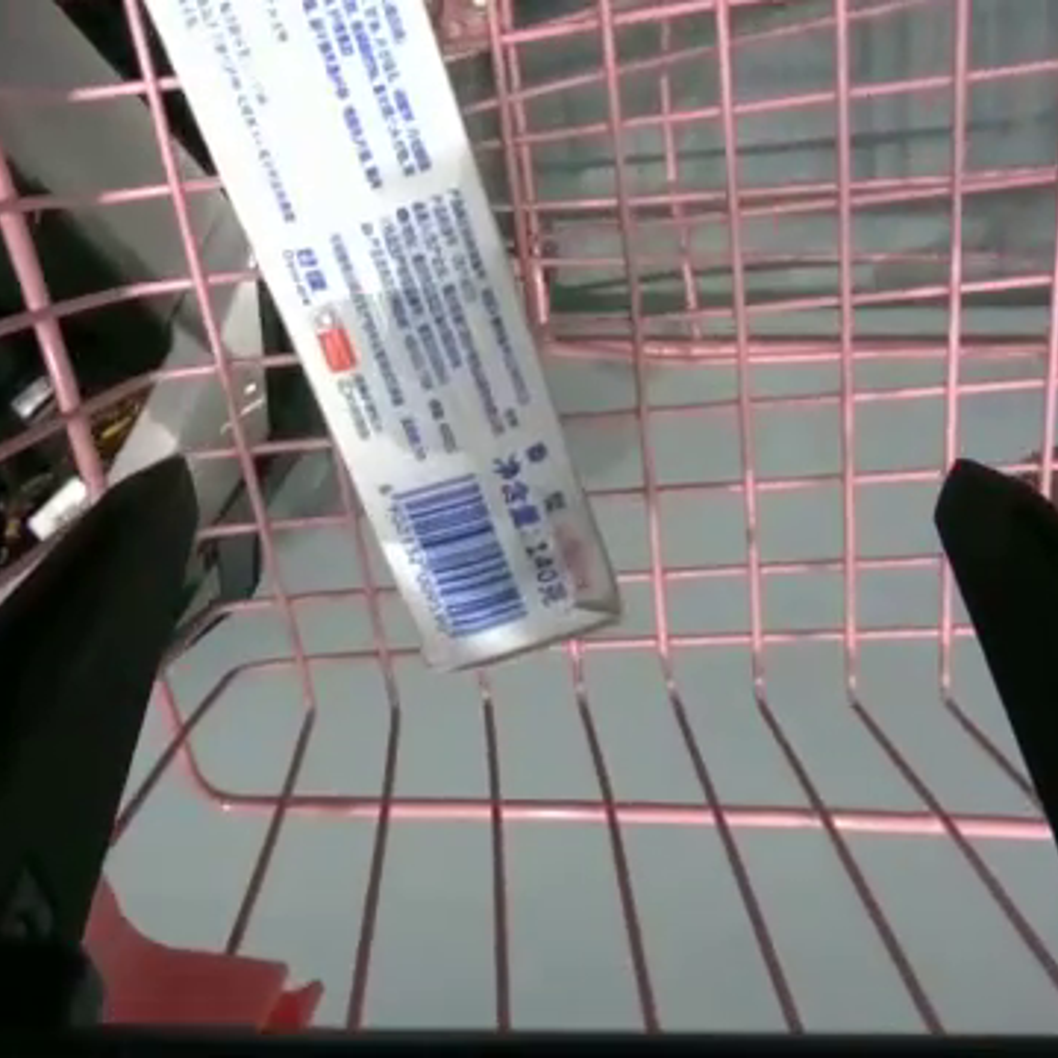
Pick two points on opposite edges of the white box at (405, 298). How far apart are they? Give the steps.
Actual size ≈ 4.1 cm
Edge pixels: (294, 347), (504, 256)
Size in pixels = √((504 − 294)² + (347 − 256)²) = 229 px
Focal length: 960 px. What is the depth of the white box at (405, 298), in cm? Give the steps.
Depth = focal length × actual size ÷ size in pixels = 960 × 4.1 ÷ 229 = 17.2 cm
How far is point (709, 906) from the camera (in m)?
1.059
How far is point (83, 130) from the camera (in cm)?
60.0
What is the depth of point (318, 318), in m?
0.170
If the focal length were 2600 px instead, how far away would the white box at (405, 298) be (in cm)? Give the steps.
Depth = focal length × actual size ÷ size in pixels = 2600 × 4.1 ÷ 229 = 46.6 cm
